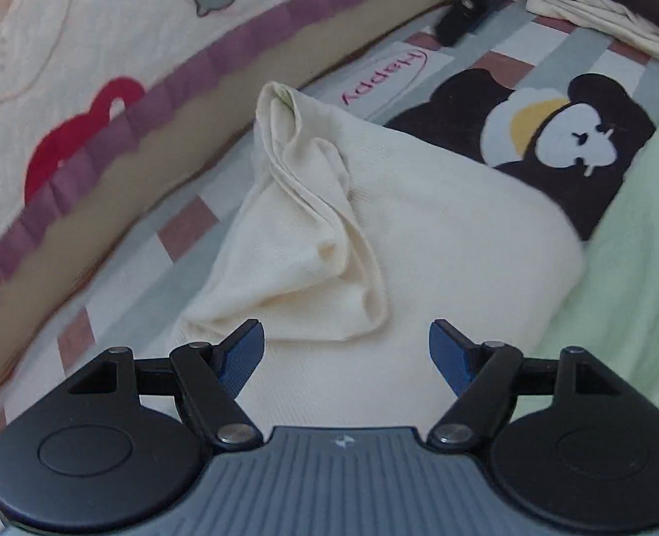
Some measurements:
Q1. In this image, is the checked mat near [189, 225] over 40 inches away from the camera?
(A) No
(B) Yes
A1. (A)

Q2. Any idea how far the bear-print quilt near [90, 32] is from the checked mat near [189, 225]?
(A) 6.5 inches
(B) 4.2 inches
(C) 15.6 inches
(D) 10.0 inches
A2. (D)

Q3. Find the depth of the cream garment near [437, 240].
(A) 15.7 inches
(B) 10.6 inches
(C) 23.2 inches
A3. (B)

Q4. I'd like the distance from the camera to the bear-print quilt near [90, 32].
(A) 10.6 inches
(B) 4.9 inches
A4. (A)

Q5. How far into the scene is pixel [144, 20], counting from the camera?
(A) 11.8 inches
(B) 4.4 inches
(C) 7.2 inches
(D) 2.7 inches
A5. (A)

